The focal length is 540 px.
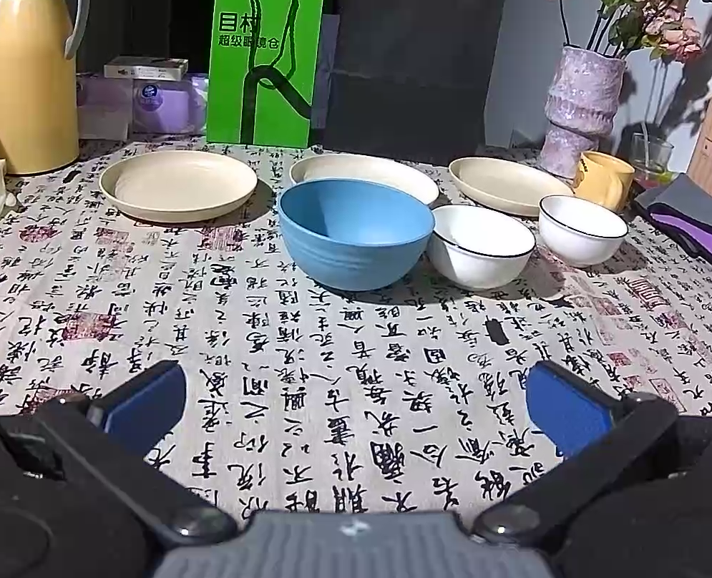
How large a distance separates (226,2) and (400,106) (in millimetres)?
333

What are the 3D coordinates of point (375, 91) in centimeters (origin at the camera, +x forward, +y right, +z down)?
(83.4, 3.2, -32.2)

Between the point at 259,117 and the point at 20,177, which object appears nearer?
the point at 20,177

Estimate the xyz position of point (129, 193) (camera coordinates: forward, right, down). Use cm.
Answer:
(63.8, -29.1, -11.8)

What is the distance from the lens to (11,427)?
86 millimetres

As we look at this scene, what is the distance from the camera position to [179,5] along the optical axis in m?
4.003

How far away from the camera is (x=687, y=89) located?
1.011m

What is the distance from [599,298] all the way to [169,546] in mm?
593

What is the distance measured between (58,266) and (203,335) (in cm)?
18.9

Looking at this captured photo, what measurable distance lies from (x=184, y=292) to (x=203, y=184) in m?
0.252

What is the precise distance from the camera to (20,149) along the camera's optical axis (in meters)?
0.628

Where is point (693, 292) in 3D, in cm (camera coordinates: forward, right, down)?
(61.2, 44.8, 1.6)

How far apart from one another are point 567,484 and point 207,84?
86.4 centimetres

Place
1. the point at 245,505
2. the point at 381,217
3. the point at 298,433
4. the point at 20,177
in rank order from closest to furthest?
the point at 245,505, the point at 298,433, the point at 381,217, the point at 20,177

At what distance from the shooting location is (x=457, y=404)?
1.305 feet

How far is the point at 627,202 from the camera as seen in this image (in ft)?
2.862

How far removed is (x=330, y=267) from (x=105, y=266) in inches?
9.00

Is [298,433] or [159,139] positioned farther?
[159,139]

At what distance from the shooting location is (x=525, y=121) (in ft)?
6.117

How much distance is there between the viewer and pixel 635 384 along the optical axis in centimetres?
44.0

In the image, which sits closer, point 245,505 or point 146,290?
point 245,505

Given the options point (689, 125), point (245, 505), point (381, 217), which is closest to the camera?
point (245, 505)

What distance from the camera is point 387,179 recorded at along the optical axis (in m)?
0.778
